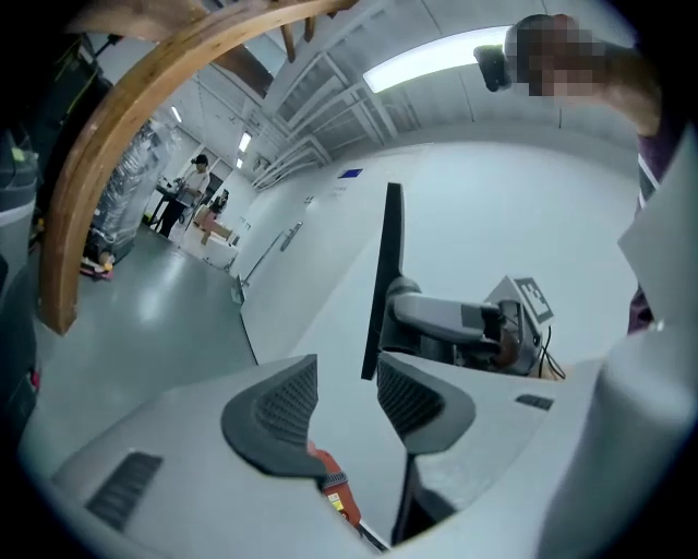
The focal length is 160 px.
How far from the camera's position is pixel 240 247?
118.04 inches

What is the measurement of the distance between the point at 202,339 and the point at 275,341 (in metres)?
0.58

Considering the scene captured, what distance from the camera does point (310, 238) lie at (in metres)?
1.27

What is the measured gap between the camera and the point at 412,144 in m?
1.12

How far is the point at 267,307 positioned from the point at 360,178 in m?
1.31

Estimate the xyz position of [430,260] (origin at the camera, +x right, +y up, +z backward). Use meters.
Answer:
(0.343, 0.071, -0.646)

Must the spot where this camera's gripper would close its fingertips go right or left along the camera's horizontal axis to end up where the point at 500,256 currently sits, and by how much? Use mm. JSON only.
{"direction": "right", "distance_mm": 555}

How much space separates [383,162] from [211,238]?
10.624ft

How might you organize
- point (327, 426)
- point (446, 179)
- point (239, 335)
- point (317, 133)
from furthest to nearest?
1. point (317, 133)
2. point (239, 335)
3. point (446, 179)
4. point (327, 426)

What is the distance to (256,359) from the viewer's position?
1042mm

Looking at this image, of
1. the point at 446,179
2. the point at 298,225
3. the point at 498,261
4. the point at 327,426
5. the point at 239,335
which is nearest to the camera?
the point at 498,261

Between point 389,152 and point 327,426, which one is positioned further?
point 389,152

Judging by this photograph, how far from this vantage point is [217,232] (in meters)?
3.39

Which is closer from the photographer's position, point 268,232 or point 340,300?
point 340,300

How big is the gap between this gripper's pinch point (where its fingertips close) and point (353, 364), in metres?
0.61

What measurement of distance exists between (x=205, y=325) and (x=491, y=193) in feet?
6.67

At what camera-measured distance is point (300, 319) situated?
938 millimetres

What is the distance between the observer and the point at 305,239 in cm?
130.8

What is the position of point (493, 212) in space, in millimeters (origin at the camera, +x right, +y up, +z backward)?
(631, 283, -551)

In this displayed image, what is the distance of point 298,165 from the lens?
2.63m

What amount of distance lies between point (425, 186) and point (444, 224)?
0.33 meters

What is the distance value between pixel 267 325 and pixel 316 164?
7.978ft

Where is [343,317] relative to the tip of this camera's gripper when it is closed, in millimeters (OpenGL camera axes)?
(-34, -137, -660)

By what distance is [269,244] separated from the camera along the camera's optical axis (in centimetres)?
183.9

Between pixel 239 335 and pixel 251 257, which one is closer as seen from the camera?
pixel 239 335

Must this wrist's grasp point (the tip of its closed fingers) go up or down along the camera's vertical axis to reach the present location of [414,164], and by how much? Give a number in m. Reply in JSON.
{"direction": "up", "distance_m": 0.848}

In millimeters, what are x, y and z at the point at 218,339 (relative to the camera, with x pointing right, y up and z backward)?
(-992, -473, -1026)
